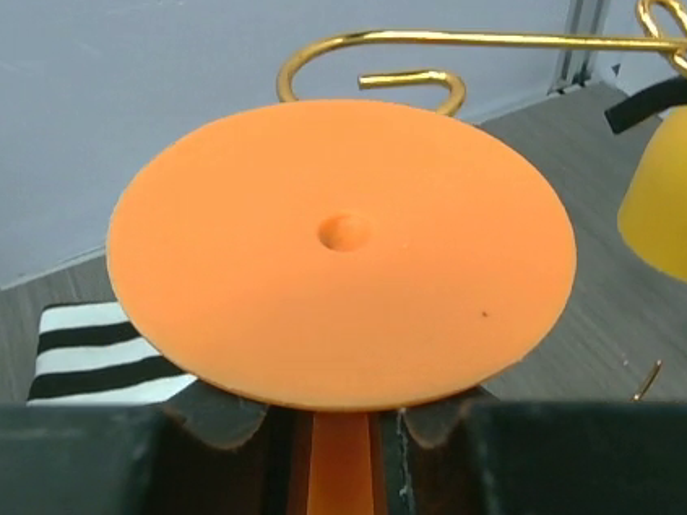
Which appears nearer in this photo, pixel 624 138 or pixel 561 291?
pixel 561 291

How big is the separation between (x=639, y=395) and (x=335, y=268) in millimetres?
385

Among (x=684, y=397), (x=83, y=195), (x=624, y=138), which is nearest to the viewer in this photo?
(x=684, y=397)

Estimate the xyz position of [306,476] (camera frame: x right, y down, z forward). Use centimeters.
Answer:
(-0.6, 3.5, 10.4)

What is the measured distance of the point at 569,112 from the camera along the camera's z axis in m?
0.636

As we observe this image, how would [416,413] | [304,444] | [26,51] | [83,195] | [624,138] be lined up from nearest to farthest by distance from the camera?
[416,413] → [304,444] → [26,51] → [83,195] → [624,138]

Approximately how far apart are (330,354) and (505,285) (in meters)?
0.028

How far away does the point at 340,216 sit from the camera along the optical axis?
10.5 centimetres

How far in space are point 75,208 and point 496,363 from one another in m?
0.553

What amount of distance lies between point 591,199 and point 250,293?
51.6 cm

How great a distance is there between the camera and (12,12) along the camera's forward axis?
440 millimetres

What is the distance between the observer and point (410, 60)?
620mm

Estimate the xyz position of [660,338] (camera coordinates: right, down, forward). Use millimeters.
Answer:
(224, 57, 450)

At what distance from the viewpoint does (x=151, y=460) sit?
0.124ft

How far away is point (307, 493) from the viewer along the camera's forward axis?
10.8 cm

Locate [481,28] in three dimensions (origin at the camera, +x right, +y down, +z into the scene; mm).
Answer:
(139, -231, 630)

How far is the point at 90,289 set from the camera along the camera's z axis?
50.7cm

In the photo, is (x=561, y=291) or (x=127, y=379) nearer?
(x=561, y=291)

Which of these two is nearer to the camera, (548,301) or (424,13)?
(548,301)

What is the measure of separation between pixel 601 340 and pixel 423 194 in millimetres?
390

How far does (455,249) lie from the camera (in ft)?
0.324

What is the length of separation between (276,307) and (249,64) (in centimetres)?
49.4

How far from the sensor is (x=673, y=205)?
31.3cm
